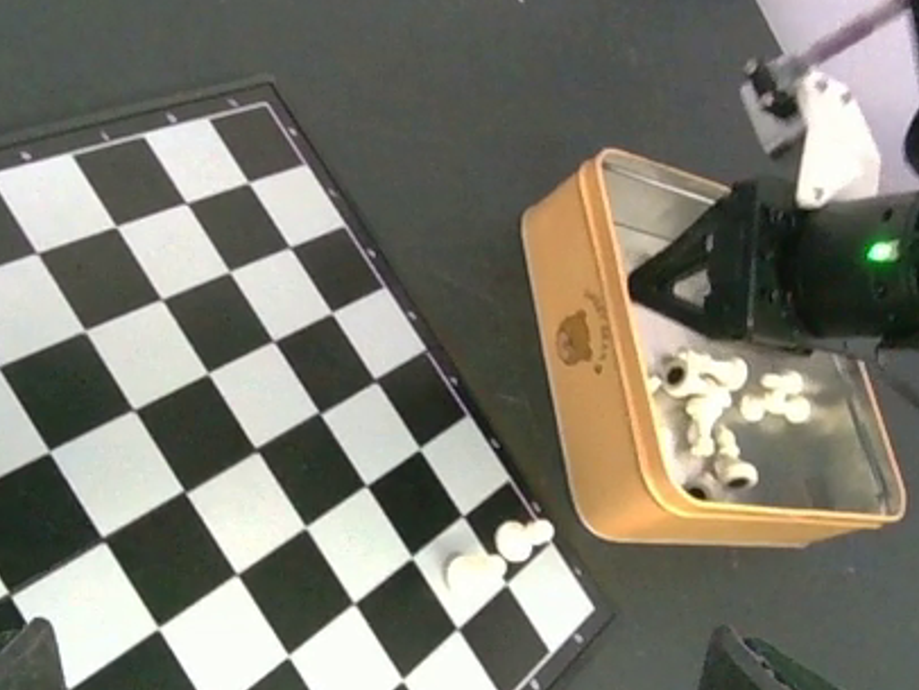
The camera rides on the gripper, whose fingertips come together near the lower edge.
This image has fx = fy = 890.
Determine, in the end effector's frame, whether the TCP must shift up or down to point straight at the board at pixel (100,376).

down

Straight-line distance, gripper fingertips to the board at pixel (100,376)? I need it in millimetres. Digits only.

222

